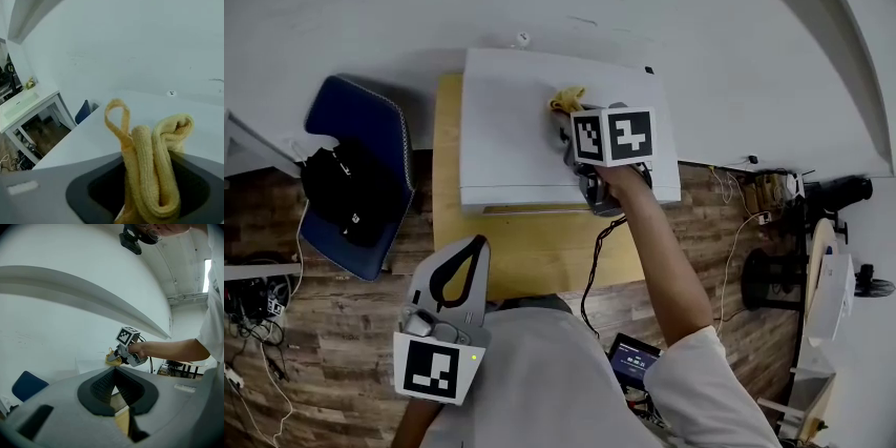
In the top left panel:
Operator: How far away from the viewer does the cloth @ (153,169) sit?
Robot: 82 mm.
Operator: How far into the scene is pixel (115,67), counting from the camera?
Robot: 446 mm.
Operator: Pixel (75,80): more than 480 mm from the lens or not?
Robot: Yep.
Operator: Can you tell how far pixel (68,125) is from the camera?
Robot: 1351 mm.
